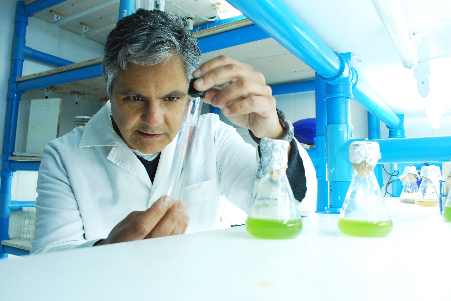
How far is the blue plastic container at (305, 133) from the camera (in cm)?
191.1
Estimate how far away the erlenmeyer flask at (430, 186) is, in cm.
100.2
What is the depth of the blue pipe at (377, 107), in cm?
131.9
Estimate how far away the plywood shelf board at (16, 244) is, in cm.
238.3
